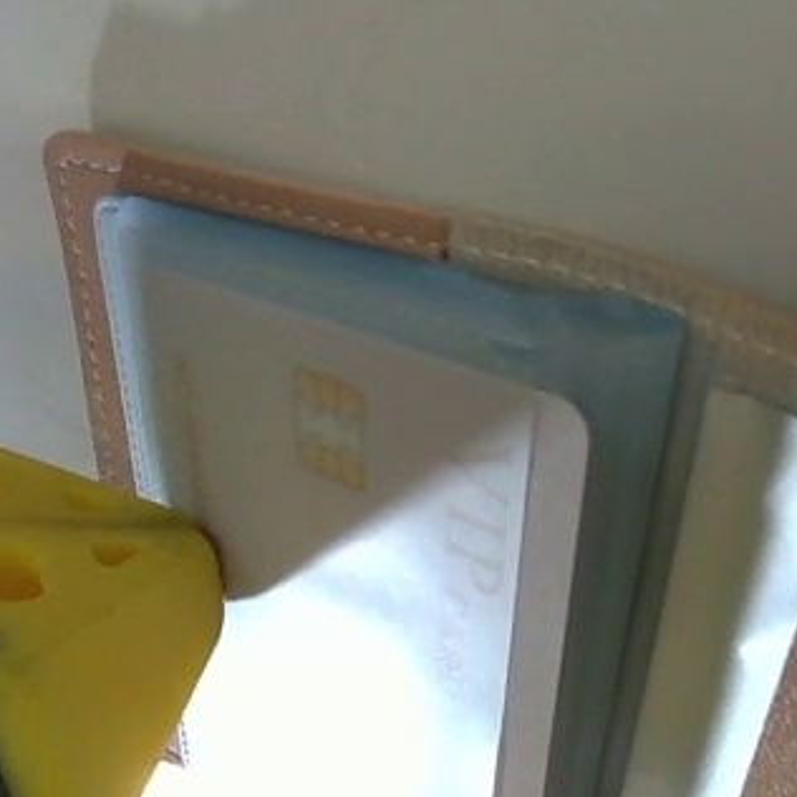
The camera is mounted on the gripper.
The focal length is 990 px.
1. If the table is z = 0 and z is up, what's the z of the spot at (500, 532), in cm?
Its height is 1.5 centimeters.
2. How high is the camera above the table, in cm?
The camera is at 7.6 centimeters.
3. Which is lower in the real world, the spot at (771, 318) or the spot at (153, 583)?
The spot at (771, 318) is lower.
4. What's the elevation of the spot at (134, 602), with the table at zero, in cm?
It's 3.0 centimeters up.
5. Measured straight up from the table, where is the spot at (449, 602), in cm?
It's 1.5 centimeters up.
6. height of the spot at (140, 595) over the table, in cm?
Its height is 2.9 centimeters.
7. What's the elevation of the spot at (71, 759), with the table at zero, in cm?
It's 4.5 centimeters up.
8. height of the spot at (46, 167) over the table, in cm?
Its height is 0.0 centimeters.
